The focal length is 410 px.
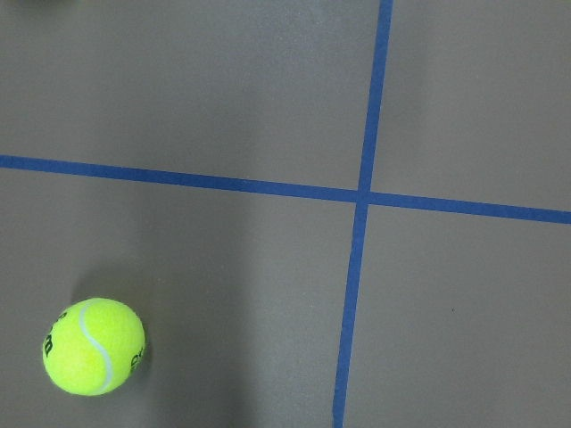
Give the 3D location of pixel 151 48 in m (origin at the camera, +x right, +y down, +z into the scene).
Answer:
(-0.107, -0.130, 0.326)

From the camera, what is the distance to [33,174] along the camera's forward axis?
334mm

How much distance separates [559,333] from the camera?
0.339m

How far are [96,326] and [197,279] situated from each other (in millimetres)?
83

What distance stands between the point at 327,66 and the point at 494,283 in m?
0.222

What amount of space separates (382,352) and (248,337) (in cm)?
11.2

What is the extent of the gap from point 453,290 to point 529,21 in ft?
0.725

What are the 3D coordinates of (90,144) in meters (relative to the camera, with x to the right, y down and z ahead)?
(-0.157, -0.055, 0.332)

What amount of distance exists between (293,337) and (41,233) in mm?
224

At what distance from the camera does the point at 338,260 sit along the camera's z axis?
0.337 m

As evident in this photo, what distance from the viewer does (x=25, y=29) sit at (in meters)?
0.326

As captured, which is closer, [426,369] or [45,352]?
[45,352]

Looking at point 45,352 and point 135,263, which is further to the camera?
point 135,263

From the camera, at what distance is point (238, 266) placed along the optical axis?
13.29 inches

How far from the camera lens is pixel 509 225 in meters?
0.333

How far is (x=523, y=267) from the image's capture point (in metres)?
0.335

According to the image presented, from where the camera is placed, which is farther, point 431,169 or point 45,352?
point 431,169

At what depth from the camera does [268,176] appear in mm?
332

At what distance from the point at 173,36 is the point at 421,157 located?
0.720 ft

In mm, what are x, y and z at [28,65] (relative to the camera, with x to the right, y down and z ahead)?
(-206, -118, 328)

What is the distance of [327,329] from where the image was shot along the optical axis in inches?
13.41
